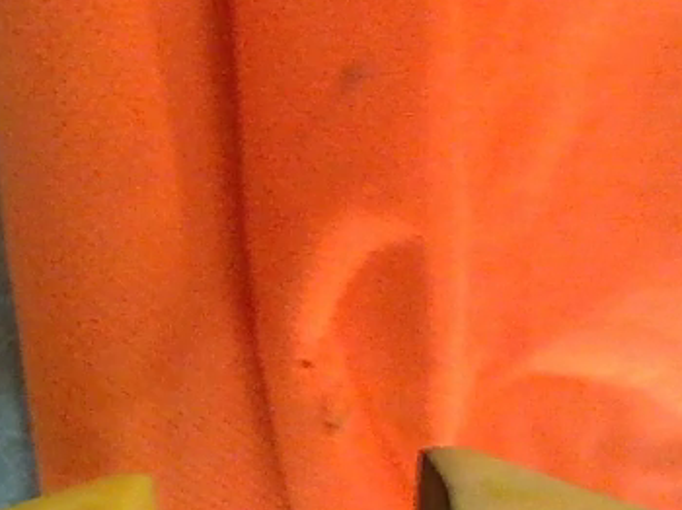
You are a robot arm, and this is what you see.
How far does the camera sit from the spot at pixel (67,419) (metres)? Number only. 0.106
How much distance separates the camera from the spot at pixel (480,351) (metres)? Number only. 0.147
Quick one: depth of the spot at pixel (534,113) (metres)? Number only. 0.134
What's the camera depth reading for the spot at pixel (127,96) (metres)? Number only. 0.092
